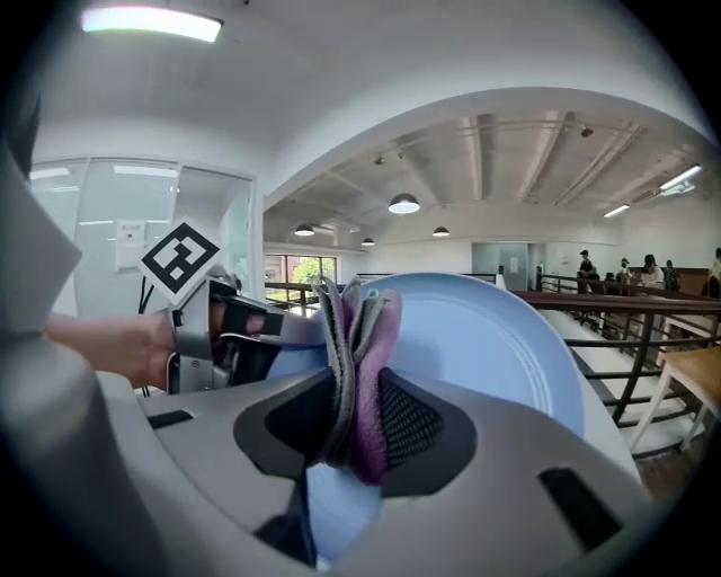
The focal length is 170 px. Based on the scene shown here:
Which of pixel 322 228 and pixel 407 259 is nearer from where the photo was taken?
pixel 322 228

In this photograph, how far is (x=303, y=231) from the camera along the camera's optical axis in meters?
4.286

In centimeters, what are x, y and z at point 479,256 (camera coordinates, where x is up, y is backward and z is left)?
(115.4, -568.7, -451.4)

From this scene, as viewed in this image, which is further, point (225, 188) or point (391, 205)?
point (391, 205)

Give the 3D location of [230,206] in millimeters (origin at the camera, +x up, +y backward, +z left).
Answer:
(1012, -1728, 1653)

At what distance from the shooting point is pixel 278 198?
208.6cm

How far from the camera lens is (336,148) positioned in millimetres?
1219

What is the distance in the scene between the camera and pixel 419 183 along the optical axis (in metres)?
4.226

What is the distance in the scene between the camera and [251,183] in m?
1.823

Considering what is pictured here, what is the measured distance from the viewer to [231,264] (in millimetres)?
1860

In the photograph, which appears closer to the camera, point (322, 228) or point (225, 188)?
point (225, 188)

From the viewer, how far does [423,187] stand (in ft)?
14.659

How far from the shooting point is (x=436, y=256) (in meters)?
6.341

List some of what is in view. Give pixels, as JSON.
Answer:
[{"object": "folded grey-purple cloth", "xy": [363, 333]}]

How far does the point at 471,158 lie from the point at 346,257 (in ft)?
19.601

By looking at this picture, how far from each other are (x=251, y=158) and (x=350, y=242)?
403.1 centimetres

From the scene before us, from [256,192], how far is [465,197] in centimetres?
621.2

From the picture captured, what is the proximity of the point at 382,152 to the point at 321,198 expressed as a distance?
8.940ft
